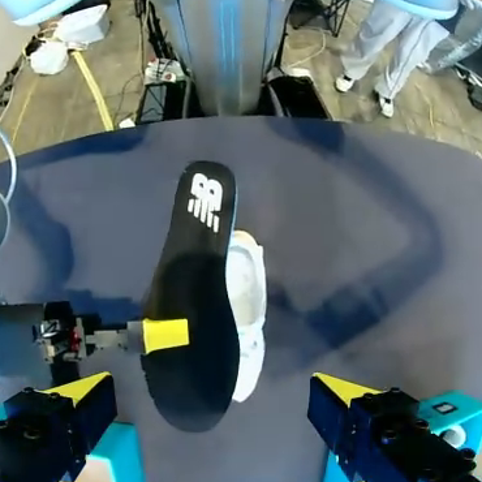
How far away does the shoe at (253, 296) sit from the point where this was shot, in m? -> 0.414 m
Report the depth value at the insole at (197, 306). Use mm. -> 233 mm
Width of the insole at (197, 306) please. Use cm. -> 6.9 cm
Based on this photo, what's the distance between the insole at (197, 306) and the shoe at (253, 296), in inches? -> 7.7 in
